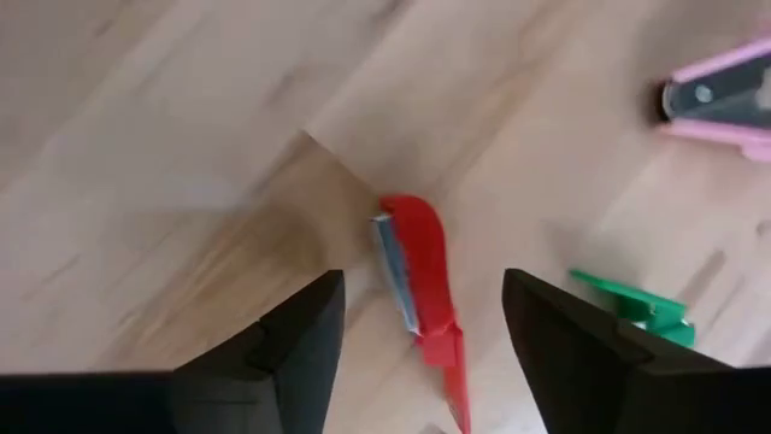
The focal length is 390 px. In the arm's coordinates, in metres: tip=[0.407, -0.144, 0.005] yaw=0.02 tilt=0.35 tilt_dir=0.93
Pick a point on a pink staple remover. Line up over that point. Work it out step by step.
Pink staple remover: at (716, 92)
Going straight down, the gripper lands at: (424, 280)
Offset right in the image ~ 0.096 m
Offset up in the image ~ 0.057 m
Image right, in the arm's axes = (cos(yaw), sin(yaw)) = (cos(0.02), sin(0.02)) = (1.000, 0.020)
Image up, in the arm's axes = (-sin(yaw), cos(yaw)) = (-0.020, 1.000)
Move = offset right * image right + offset up * image up = 0.096 * (1.000, 0.020) + 0.057 * (-0.020, 1.000) = (0.095, 0.059) m
Target = tip + move = (0.407, -0.144) + (0.095, 0.059) = (0.502, -0.085) m
Length of the move = sqrt(0.095**2 + 0.059**2) = 0.112 m
Lined up to begin with (within 0.02 m)? 0.112 >= 0.02, so no
